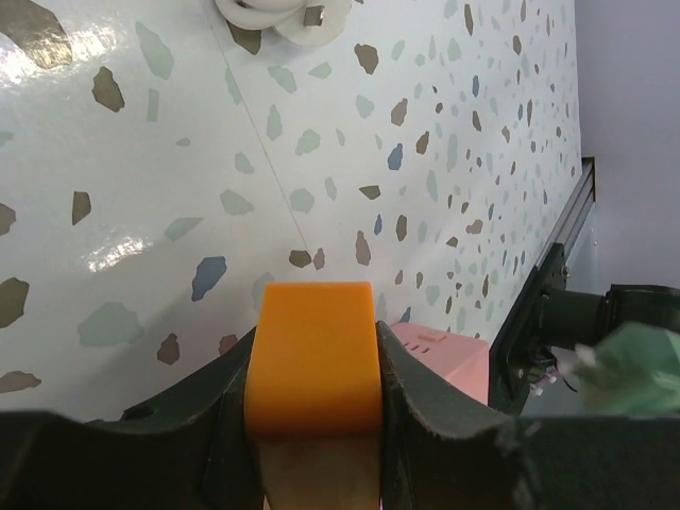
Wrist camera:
Depth-wise, the strip located at (310, 356) or pixel (406, 65): which comes first?
Options: pixel (406, 65) | the strip located at (310, 356)
=> the strip located at (310, 356)
Which one is farther, camera-wise: pixel (610, 155) or pixel (111, 238)?
Options: pixel (610, 155) | pixel (111, 238)
=> pixel (610, 155)
How far away from the viewer does pixel (228, 340) sit?
Options: 16.8 cm | 35.5 cm
=> 16.8 cm
depth from camera for pixel (410, 306)
Options: 27.2 cm | 10.2 cm | 6.3 cm | 16.7 cm
=> 27.2 cm
